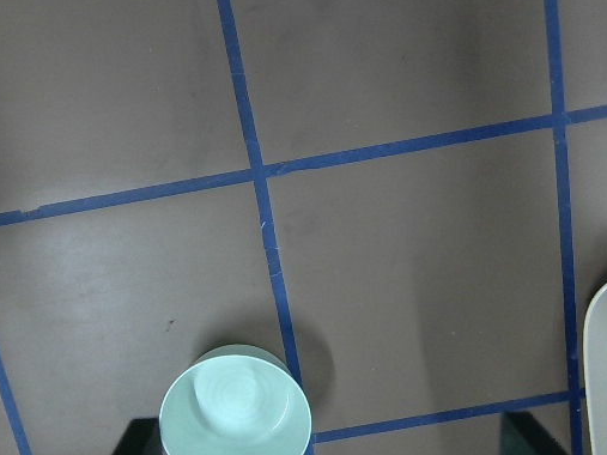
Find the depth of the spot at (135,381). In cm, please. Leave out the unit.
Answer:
46.3
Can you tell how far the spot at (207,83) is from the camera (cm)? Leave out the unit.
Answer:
41.1
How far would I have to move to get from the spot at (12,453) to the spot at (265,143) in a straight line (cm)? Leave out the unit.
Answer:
34.5
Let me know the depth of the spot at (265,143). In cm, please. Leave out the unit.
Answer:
42.4
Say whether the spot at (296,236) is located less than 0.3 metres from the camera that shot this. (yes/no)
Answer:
No
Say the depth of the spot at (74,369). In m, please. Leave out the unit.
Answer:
0.457
